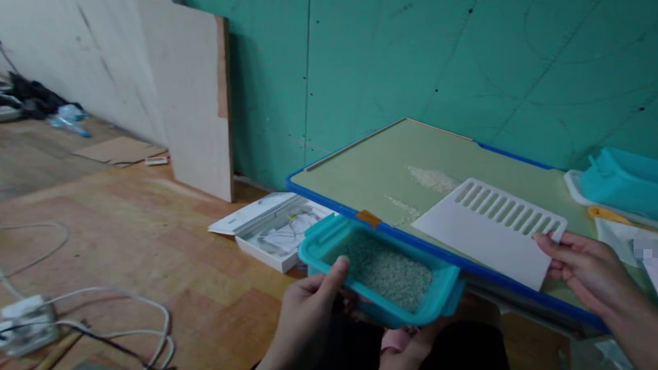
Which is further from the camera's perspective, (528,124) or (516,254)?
(528,124)

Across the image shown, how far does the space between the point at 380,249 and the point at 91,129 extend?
2.243 meters

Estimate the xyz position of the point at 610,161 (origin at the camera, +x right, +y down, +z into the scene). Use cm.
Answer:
(52.4, -5.4, 35.7)

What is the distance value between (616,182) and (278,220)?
3.612 ft

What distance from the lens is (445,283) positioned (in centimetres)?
30.0

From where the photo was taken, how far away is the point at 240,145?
4.433ft

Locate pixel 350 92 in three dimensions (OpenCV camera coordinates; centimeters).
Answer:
(6.5, -35.3, 71.7)

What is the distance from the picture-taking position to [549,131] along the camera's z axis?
463 mm

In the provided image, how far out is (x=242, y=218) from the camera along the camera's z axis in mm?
1187

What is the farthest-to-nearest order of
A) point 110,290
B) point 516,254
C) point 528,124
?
1. point 110,290
2. point 528,124
3. point 516,254

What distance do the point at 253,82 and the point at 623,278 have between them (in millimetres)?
1133

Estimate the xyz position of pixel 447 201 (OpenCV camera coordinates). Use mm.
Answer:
(156, 29, 311)

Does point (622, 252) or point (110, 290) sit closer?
point (622, 252)

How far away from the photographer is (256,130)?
1.175m

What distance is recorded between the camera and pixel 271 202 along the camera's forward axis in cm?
126.0

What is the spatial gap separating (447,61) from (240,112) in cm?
89.7

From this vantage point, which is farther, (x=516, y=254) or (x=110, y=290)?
(x=110, y=290)

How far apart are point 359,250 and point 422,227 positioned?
5.07 inches

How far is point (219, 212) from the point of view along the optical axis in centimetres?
135.0

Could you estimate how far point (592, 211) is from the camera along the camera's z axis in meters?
0.366

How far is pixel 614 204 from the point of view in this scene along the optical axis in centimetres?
34.9

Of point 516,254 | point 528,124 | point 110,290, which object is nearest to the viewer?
point 516,254

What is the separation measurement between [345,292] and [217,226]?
1014 millimetres
